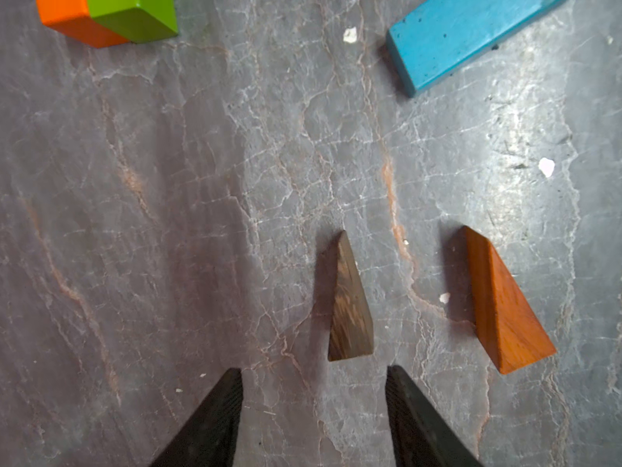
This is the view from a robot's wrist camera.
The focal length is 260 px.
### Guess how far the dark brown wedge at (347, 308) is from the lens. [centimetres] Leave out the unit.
13.4

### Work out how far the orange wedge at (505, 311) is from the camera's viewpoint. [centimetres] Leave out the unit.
11.8

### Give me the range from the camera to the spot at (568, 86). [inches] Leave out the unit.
4.7

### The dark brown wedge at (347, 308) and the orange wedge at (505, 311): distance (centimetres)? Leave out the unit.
7.1

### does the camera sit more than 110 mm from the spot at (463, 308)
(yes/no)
Yes

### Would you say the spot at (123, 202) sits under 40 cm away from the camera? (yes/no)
Yes

